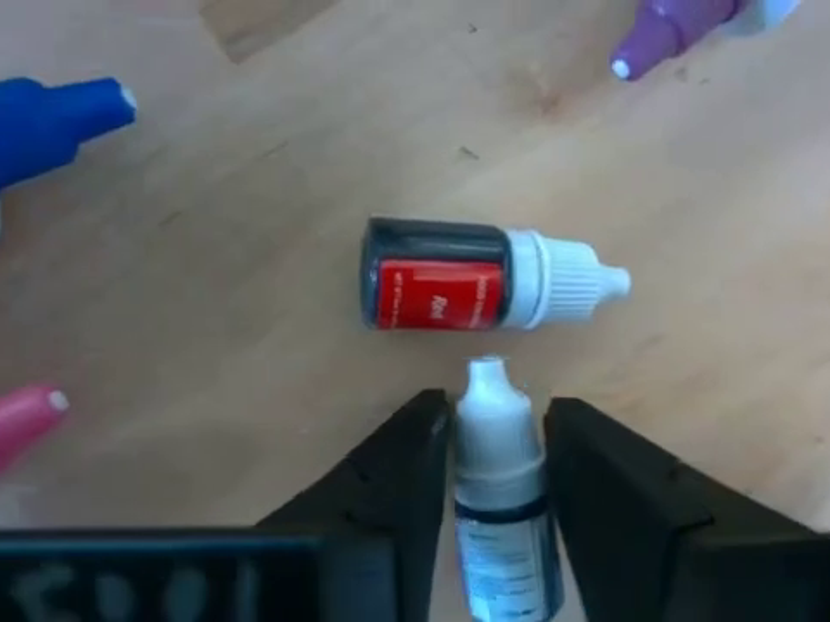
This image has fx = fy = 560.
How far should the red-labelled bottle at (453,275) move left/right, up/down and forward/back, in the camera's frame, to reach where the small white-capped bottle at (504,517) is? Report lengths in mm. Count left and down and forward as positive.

(-8, 39, 11)

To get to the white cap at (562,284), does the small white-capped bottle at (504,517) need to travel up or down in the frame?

up

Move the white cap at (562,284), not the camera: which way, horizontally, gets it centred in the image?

left

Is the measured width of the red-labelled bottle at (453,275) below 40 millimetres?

yep

